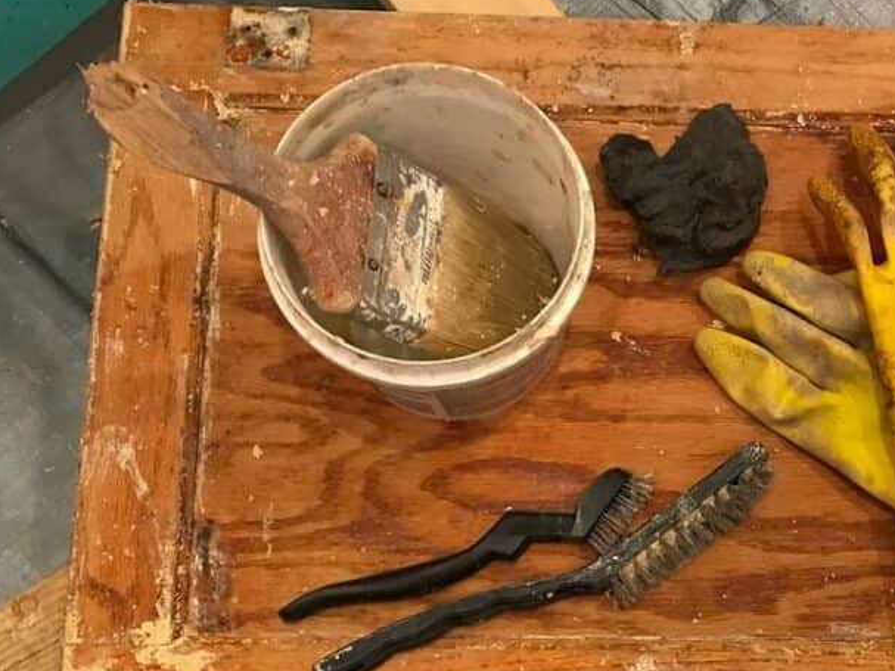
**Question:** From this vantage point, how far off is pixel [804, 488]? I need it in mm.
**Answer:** 923 millimetres.

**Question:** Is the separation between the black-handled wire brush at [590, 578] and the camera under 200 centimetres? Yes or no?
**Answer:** Yes.

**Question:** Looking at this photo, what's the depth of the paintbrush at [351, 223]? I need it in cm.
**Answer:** 81 centimetres.

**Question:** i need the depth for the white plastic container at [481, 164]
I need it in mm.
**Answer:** 888 millimetres.

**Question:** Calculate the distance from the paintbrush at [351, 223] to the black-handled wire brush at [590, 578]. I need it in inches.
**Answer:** 8 inches.

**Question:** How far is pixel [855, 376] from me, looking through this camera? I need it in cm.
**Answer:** 92 centimetres.

